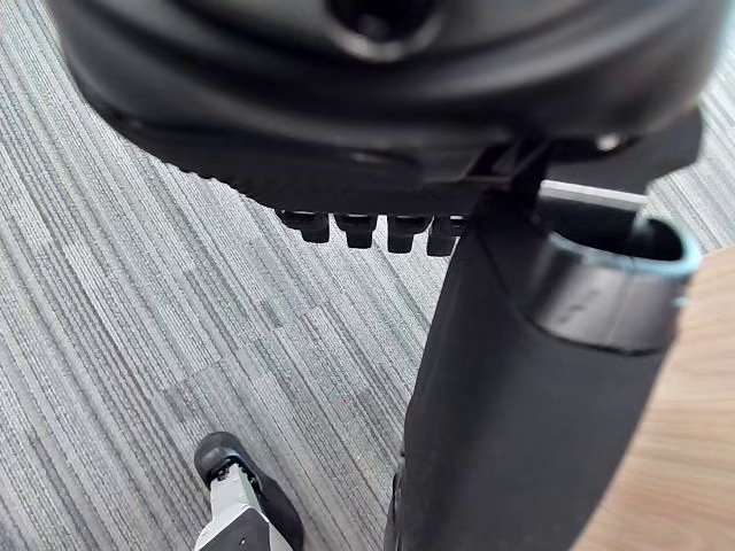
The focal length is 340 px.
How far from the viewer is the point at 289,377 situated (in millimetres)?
516

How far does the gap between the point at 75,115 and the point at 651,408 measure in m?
0.825

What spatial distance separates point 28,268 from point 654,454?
0.745 metres

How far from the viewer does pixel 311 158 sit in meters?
0.048

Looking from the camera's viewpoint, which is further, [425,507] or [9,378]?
[9,378]

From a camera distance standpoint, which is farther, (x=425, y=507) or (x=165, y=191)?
(x=165, y=191)

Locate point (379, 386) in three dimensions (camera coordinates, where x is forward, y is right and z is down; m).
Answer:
(0.548, -0.003, 0.149)

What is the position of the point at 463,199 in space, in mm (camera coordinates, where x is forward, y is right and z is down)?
(65, 16, -18)

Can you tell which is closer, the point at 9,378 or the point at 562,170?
the point at 562,170

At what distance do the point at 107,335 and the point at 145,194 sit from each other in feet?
0.719

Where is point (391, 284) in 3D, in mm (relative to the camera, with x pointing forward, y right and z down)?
(602, 17, -17)

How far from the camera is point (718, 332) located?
0.695 ft

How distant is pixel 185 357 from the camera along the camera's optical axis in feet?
1.593

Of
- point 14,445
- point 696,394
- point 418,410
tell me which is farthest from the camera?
point 14,445

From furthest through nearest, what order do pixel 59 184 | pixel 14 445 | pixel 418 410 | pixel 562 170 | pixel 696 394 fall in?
1. pixel 59 184
2. pixel 14 445
3. pixel 696 394
4. pixel 418 410
5. pixel 562 170

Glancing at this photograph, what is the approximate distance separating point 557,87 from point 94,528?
0.609m

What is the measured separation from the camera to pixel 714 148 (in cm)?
103.2

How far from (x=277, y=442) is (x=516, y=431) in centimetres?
51.0

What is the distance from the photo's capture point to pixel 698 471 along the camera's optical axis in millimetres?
245

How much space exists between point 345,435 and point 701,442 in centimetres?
40.9

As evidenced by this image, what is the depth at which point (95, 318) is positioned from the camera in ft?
1.535

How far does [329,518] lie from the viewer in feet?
1.572

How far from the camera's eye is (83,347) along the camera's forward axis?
45.6 cm
